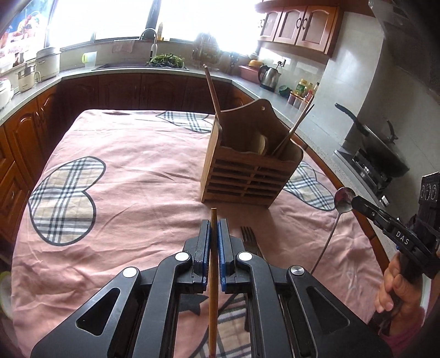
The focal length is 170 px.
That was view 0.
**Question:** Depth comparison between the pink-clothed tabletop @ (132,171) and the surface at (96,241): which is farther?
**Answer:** That would be the pink-clothed tabletop @ (132,171).

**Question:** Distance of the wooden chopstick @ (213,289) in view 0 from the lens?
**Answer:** I'd say 10 cm.

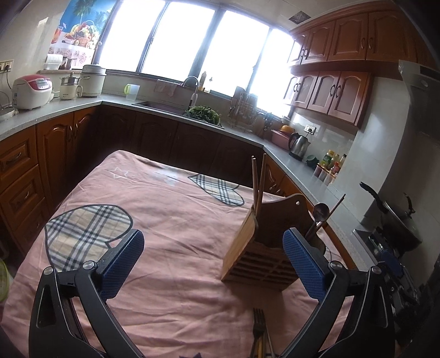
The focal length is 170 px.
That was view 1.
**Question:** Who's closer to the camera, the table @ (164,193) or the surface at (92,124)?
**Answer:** The closer one is the table @ (164,193).

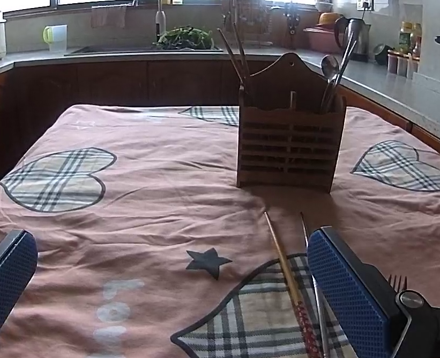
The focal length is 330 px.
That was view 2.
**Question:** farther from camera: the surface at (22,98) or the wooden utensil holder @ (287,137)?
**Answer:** The surface at (22,98) sits farther back.

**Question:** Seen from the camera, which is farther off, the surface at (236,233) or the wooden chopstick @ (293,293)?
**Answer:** It's the surface at (236,233).

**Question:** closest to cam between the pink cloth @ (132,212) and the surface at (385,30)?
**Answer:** Looks like the pink cloth @ (132,212).

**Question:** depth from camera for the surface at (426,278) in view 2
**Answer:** It's 30 cm away.

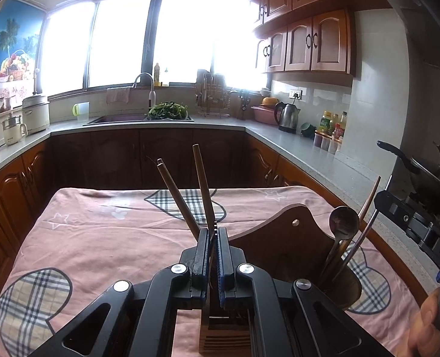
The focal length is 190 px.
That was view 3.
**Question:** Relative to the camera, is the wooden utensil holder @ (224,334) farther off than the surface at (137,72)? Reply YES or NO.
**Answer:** NO

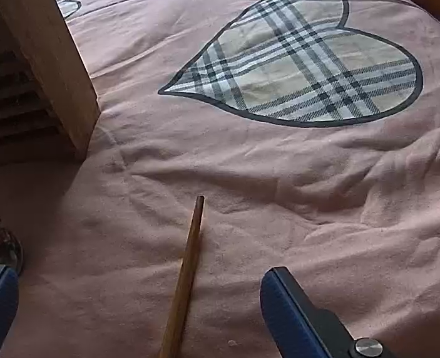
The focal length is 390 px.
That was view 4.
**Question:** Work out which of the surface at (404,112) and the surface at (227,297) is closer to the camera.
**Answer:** The closer one is the surface at (227,297).

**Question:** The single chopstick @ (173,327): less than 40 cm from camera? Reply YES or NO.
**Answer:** YES

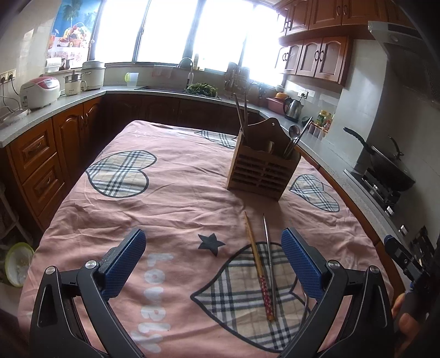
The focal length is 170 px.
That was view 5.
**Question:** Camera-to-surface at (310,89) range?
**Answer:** I'd say 139 cm.

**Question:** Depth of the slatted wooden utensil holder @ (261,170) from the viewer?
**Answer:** About 37 cm from the camera.

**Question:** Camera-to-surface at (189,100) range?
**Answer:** Roughly 132 cm.

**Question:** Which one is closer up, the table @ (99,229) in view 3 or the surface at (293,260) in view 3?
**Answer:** The surface at (293,260) in view 3 is the nearer one.

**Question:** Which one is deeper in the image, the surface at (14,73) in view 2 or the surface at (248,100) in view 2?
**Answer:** I think the surface at (14,73) in view 2.

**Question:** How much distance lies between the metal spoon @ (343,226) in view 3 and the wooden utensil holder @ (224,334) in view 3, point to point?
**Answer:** About 14 cm apart.

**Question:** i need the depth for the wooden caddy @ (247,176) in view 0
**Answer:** That's 27 cm.

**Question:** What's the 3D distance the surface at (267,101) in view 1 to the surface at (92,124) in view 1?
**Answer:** Straight line: 191 cm.

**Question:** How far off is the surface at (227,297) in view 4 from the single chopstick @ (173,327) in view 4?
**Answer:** Looks like 3 cm.

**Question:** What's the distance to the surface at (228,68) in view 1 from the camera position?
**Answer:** Depth: 168 cm.

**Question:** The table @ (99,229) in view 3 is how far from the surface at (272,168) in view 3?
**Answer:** Straight line: 83 cm.

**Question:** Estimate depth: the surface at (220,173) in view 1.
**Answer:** Roughly 146 cm.

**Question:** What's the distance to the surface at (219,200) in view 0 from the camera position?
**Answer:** It's about 31 cm away.

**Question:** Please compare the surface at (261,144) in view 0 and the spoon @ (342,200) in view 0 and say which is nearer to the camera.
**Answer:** The spoon @ (342,200) in view 0 is closest.

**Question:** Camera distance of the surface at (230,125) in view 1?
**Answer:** 161 cm from the camera.

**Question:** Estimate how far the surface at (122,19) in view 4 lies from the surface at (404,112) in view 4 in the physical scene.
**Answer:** Looks like 32 cm.

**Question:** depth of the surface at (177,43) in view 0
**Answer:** Estimated at 127 cm.

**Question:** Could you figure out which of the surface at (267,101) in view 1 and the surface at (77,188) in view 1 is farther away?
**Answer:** the surface at (267,101) in view 1

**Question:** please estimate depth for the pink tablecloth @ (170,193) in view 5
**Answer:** 35 cm.

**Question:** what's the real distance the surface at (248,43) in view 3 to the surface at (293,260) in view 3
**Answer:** roughly 214 cm

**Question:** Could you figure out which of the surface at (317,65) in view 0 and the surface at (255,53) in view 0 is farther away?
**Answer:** The surface at (255,53) in view 0 sits farther back.

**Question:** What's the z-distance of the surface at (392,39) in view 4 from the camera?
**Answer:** About 28 cm from the camera.

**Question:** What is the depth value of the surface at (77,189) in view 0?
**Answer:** Roughly 24 cm.

